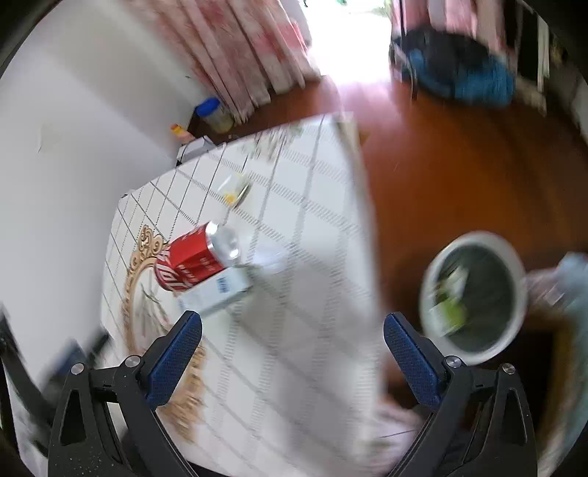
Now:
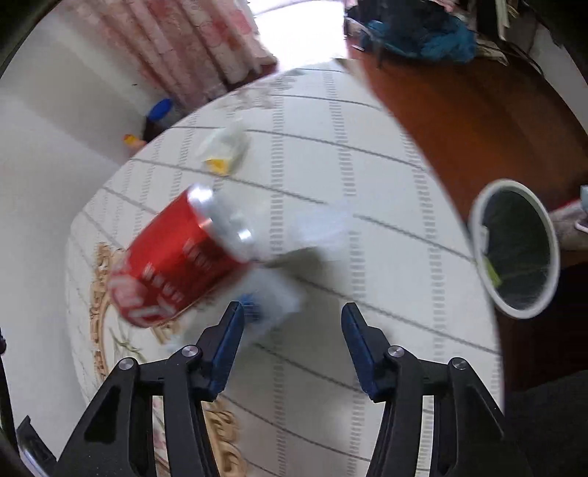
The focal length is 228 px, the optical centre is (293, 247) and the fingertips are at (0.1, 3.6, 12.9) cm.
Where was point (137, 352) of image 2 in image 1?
[157, 302]
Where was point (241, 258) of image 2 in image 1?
[227, 266]
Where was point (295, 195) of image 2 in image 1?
[267, 232]
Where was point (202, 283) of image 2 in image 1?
[206, 274]
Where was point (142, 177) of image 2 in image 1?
[181, 187]
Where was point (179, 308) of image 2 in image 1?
[194, 284]
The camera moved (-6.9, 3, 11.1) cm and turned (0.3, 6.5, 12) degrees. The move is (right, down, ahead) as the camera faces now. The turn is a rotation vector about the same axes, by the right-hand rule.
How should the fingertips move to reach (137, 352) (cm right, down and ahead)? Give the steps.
Match in image 1: (157, 302)
Lens distortion: too large to triangulate
Depth by eye ≈ 17.3 cm
Right of the camera ≈ -16.0 cm
Down from the camera ≈ 10.8 cm
From the fingertips = (right, down, depth) − fingertips = (-16.0, 10.8, 17.3) − (0.1, 3.6, 12.9) = (-16.1, 7.2, 4.4) cm
Between the fingers? no
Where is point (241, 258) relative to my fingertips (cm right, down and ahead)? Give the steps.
Match in image 1: (227, 266)
Lens distortion: too large to triangulate
Depth by eye ≈ 11.5 cm
Right of the camera = (x − centre x) × depth ÷ focal length = (241 − 293) × 11.5 ÷ 228 = -2.6 cm
Down from the camera = (y − centre y) × depth ÷ focal length = (258 − 247) × 11.5 ÷ 228 = 0.6 cm
From the fingertips = (right, down, depth) − fingertips = (-2.6, 0.6, 11.5) − (0.1, 3.6, 12.9) = (-2.7, -3.0, -1.4) cm
Between the fingers? no
